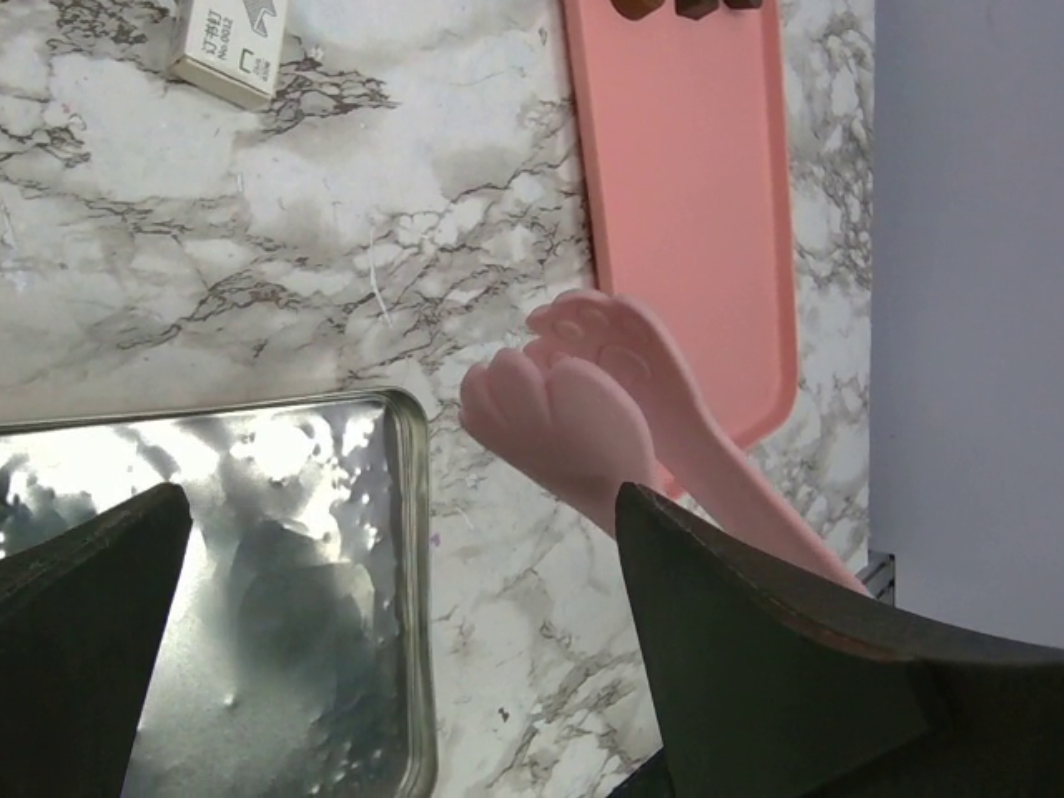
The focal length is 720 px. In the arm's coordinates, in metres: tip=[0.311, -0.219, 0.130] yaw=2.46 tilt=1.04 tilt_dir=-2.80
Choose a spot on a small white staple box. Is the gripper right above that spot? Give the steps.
Small white staple box: pixel (228, 40)
Where the gripper would land: (174, 456)
Offset right in the picture ~ 0.011 m
Offset up in the picture ~ 0.130 m
Picture right, in the arm's axes = (cos(yaw), sin(yaw)) = (cos(2.46), sin(2.46)) = (-0.777, 0.630)
Picture up, in the arm's axes = (-sin(yaw), cos(yaw)) = (-0.630, -0.777)
Move = offset right * picture right + offset up * picture up = 0.011 * (-0.777, 0.630) + 0.130 * (-0.630, -0.777) = (-0.090, -0.094) m
Target = tip + move = (0.311, -0.219) + (-0.090, -0.094) = (0.221, -0.313) m
Distance to move = sqrt((-0.090)**2 + (-0.094)**2) = 0.130 m
Lined up (within 0.02 m)? 0.130 >= 0.02, so no
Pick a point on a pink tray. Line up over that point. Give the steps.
Pink tray: pixel (679, 78)
Where the gripper would land: (174, 456)
Offset right in the picture ~ 0.295 m
Offset up in the picture ~ 0.198 m
Picture right, in the arm's axes = (cos(yaw), sin(yaw)) = (cos(2.46), sin(2.46)) = (-0.777, 0.630)
Picture up, in the arm's axes = (-sin(yaw), cos(yaw)) = (-0.630, -0.777)
Move = offset right * picture right + offset up * picture up = 0.295 * (-0.777, 0.630) + 0.198 * (-0.630, -0.777) = (-0.354, 0.032) m
Target = tip + move = (0.311, -0.219) + (-0.354, 0.032) = (-0.043, -0.187) m
Distance to move = sqrt((-0.354)**2 + 0.032**2) = 0.355 m
Lined up to begin with (within 0.02 m)? 0.355 >= 0.02, so no
